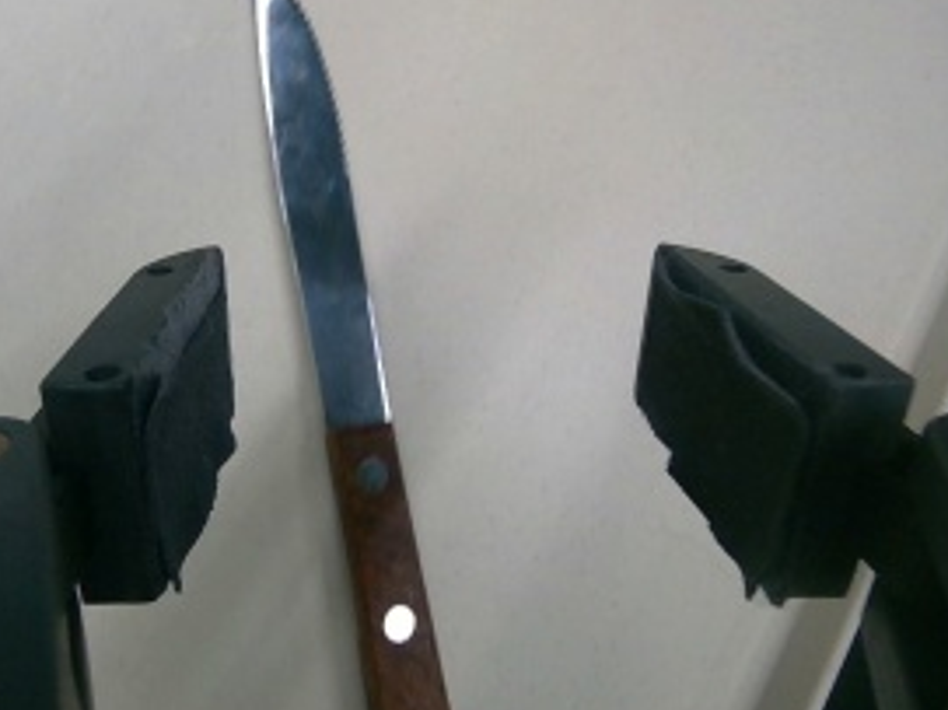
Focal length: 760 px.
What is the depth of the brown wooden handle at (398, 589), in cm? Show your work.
Actual size ≈ 1.4 cm
Edge pixels: (355, 598), (424, 584)
Size in pixels = √((424 − 355)² + (598 − 584)²) = 70 px
Distance from the camera = focal length × actual size / size in pixels = 760 × 1.4 / 70 = 15.2 cm
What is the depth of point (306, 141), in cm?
16.4
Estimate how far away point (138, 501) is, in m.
0.08
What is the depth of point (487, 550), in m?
0.15
